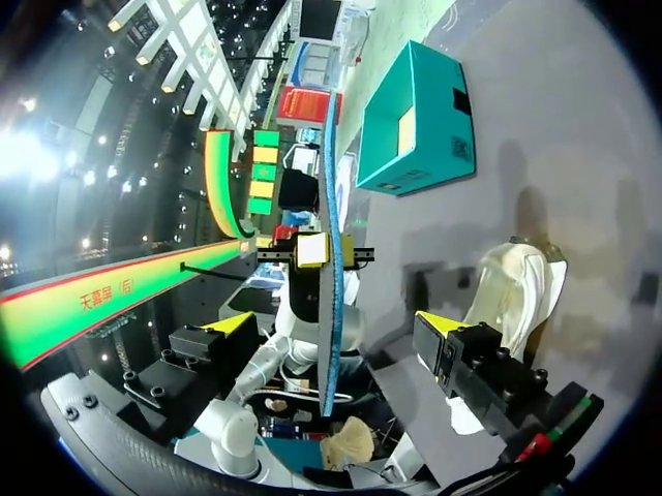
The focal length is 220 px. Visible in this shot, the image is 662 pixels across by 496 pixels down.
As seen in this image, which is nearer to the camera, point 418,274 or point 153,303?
point 418,274

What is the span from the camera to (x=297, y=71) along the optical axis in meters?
6.010

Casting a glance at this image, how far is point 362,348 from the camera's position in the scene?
79.8cm

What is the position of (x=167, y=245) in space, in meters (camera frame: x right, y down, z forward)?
(-5.191, 0.237, 5.303)

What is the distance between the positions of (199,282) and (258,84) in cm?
782.0

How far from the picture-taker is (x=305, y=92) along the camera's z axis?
20.844 ft

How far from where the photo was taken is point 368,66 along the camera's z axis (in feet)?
12.814

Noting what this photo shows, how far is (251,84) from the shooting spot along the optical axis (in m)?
6.486

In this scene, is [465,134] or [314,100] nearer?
[465,134]

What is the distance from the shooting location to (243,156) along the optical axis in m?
7.001

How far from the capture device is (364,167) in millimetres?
673

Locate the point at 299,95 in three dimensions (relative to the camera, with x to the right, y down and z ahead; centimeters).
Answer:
(-125.8, -492.8, 638.9)

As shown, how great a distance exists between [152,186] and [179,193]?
113.4cm

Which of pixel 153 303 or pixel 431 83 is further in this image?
pixel 153 303

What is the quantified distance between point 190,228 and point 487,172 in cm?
794.2

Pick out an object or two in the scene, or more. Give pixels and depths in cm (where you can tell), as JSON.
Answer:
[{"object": "insole", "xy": [332, 310]}, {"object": "box", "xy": [415, 125], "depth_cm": 31.0}]

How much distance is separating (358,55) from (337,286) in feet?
23.690

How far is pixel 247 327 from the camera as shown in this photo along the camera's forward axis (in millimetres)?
98
